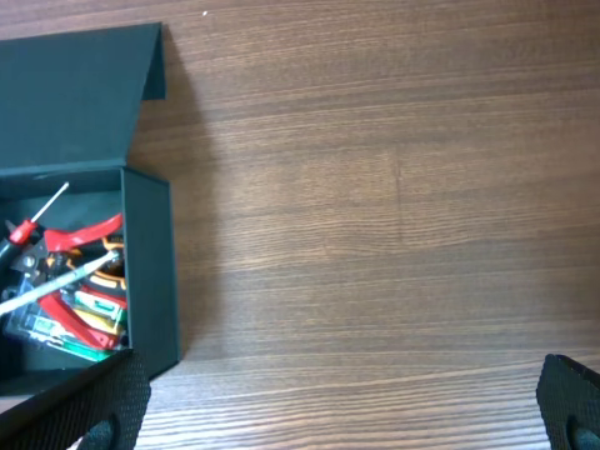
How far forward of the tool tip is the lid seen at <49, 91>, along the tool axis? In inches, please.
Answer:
12.4 inches.
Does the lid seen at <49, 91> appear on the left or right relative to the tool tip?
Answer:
Left.
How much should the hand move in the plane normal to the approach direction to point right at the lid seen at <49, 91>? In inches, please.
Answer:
Left by 10.8 inches / up by 1.1 inches.
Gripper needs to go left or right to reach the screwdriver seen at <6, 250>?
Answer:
Left.
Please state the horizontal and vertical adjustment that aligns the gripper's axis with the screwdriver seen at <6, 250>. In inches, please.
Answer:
Left by 12.6 inches / down by 4.3 inches.
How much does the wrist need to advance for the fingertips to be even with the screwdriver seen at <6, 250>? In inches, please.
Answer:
10.3 inches.
